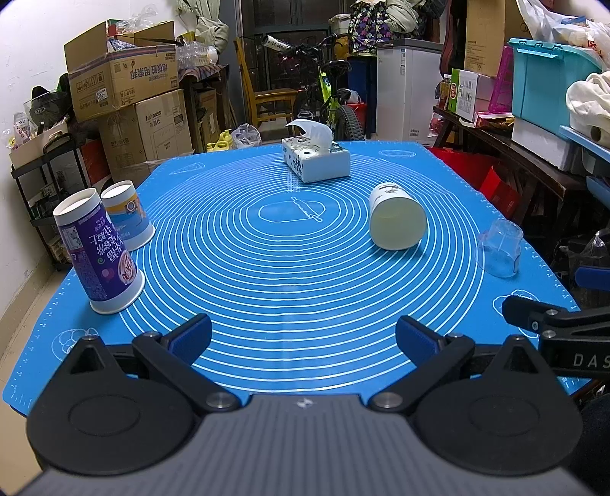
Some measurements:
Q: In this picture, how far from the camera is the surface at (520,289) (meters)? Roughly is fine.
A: 0.26 m.
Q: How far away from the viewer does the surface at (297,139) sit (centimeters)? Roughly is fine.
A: 53 cm.
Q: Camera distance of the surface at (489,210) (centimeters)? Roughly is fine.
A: 41 cm.
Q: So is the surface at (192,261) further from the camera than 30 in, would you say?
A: No.
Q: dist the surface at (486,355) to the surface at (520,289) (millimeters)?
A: 264 mm.
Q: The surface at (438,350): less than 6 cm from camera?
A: No.
